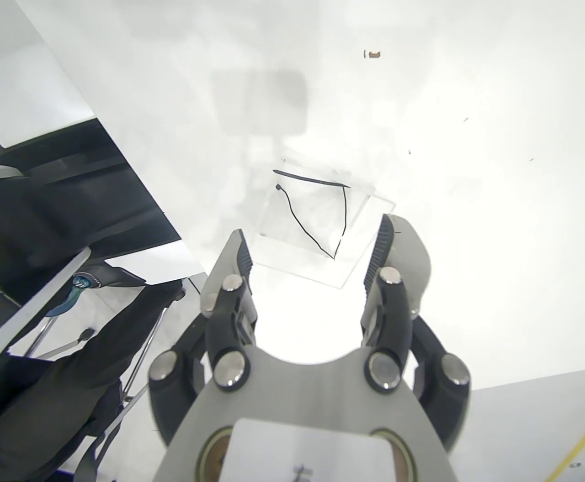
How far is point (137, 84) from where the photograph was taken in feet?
0.487

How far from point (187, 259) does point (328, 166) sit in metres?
0.596

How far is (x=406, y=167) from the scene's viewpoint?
0.596 feet

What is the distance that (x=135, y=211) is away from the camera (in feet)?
1.700

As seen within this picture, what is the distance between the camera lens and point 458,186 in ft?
0.624

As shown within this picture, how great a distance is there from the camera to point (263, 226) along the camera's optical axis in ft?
0.678

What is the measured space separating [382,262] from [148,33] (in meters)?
0.206

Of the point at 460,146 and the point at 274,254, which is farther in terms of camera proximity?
the point at 274,254

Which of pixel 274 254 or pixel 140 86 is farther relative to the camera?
pixel 274 254

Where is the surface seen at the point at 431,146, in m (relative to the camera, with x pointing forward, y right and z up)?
(0.174, 0.104, 0.068)

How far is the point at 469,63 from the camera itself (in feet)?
0.486

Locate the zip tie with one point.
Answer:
(311, 180)

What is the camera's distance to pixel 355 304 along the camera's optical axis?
261 mm

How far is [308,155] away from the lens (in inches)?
6.89

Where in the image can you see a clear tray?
(293, 246)

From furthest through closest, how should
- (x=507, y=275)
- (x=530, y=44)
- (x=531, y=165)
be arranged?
1. (x=507, y=275)
2. (x=531, y=165)
3. (x=530, y=44)

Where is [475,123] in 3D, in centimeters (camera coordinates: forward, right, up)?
(16.6, 13.5, 8.3)

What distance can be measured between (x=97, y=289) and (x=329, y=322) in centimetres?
142.7

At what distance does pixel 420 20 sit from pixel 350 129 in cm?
7.8
